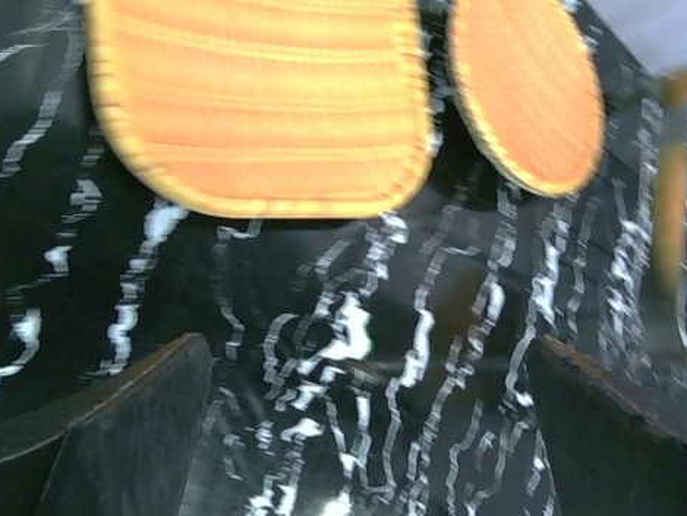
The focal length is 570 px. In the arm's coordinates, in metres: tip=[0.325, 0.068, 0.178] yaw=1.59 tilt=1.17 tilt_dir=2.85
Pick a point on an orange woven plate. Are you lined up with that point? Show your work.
Orange woven plate: at (258, 75)
Where the gripper would land, going straight down: (177, 367)
Gap right in the image ≈ 0.028 m
Gap up in the image ≈ 0.163 m
Image right, in the arm's axes = (cos(yaw), sin(yaw)) = (cos(1.59), sin(1.59)) = (-0.019, 1.000)
Image up, in the arm's axes = (-sin(yaw), cos(yaw)) = (-1.000, -0.019)
Move = gap right * image right + gap up * image up = 0.028 * (-0.019, 1.000) + 0.163 * (-1.000, -0.019) = (-0.164, 0.025) m
Goal = tip + move = (0.325, 0.068) + (-0.164, 0.025) = (0.161, 0.093) m
Distance to move = sqrt((-0.164)^2 + 0.025^2) = 0.166 m
Lined up (within 0.02 m)? 0.166 >= 0.02, so no
